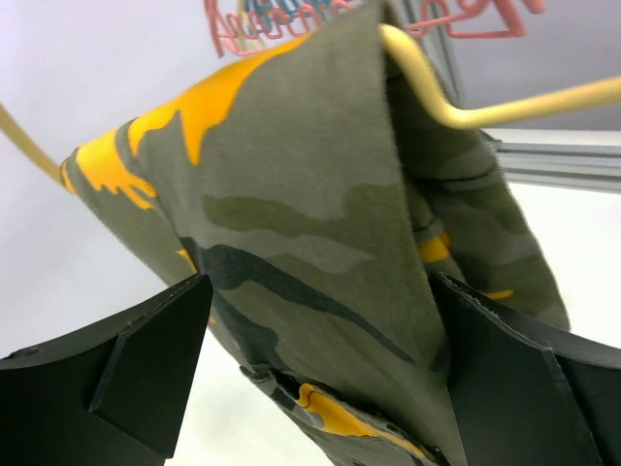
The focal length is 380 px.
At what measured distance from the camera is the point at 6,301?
1.711 feet

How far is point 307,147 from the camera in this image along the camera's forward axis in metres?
0.095

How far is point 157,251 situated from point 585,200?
508 millimetres

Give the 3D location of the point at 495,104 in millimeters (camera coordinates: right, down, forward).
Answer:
(323, -232, 675)

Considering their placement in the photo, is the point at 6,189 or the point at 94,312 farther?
the point at 94,312

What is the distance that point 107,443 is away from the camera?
0.264 feet

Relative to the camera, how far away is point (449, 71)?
0.496m

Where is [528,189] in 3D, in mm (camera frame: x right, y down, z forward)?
(298, -61, 526)

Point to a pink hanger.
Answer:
(291, 29)

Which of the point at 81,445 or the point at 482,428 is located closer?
the point at 81,445

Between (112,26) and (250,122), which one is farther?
(112,26)

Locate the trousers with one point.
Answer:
(310, 243)

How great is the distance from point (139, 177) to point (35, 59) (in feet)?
1.563

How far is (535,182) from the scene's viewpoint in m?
0.530

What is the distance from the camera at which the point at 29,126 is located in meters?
0.497

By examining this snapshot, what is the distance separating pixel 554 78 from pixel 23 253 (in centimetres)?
82.4

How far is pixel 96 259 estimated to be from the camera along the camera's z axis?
1.919 feet

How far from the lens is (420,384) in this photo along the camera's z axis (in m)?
0.126

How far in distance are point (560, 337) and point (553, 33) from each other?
0.621m
